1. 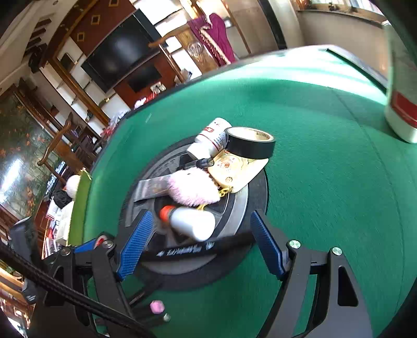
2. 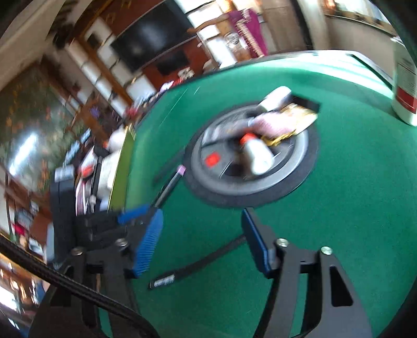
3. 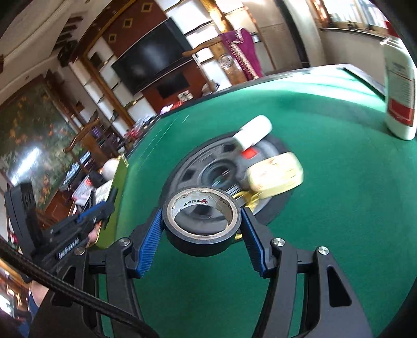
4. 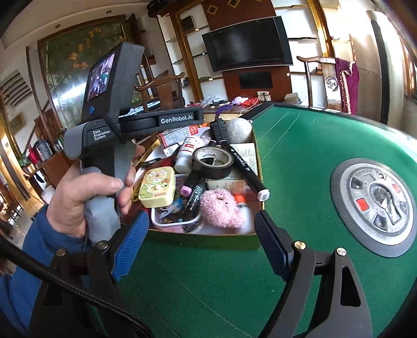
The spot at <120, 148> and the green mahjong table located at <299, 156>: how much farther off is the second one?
150 mm

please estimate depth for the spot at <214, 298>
127 mm

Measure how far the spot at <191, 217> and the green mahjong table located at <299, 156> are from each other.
249 mm

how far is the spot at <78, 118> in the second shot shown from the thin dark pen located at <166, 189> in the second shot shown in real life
1071 mm

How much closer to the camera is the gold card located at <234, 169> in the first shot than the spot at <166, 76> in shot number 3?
1843 mm

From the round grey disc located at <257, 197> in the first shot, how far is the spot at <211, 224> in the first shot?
52 mm

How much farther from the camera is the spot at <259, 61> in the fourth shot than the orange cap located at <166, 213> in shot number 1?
1456 mm

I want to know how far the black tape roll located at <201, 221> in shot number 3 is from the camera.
210 mm

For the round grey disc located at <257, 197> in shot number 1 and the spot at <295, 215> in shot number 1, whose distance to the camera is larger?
the round grey disc located at <257, 197> in shot number 1

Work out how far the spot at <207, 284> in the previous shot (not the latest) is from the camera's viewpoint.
144 mm

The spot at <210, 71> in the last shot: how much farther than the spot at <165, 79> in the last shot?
1316 mm

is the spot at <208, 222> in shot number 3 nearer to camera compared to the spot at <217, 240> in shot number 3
no

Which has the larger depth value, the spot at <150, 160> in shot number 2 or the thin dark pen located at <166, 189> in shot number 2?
the spot at <150, 160> in shot number 2

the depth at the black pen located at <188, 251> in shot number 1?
135 mm

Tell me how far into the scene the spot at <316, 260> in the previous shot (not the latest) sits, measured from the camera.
55 mm

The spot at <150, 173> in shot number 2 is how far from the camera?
318 mm

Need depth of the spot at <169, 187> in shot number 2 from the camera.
264 mm

